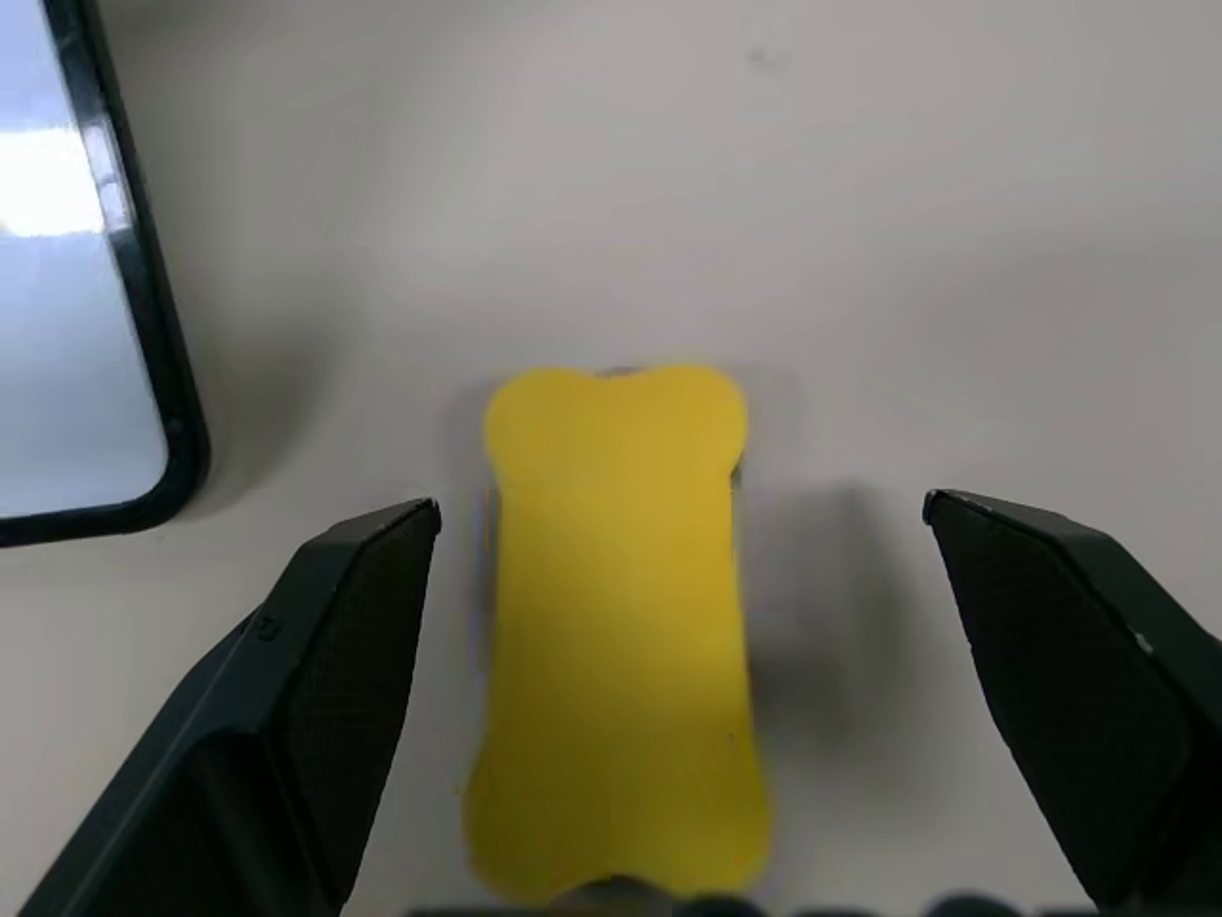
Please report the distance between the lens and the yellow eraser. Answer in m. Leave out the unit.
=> 0.095
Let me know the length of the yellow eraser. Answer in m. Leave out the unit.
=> 0.067
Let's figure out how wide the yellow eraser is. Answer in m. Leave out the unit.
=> 0.033
